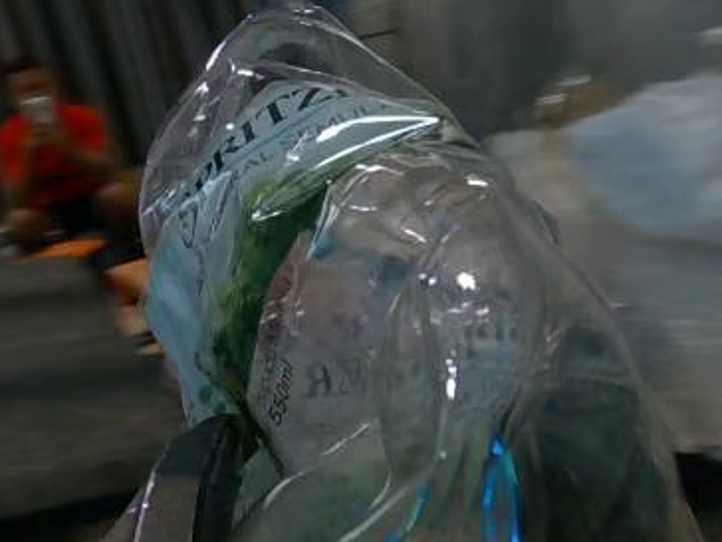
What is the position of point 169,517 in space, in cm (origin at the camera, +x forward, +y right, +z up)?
(7.5, -1.8, -2.3)

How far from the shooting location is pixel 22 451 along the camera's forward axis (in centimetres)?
39.9

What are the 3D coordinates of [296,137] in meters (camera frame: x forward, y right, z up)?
(0.111, -0.009, 0.018)

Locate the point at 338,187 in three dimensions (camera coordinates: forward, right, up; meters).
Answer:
(0.100, -0.003, 0.010)

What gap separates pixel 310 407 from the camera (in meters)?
0.09

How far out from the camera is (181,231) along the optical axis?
0.12 m

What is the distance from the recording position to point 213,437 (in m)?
0.09

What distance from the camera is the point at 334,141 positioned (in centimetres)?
10.7

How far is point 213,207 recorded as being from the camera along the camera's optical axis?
11.5 centimetres

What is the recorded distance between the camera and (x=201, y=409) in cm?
11.1

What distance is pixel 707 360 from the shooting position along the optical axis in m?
0.34

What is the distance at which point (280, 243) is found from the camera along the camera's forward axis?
4.09 inches
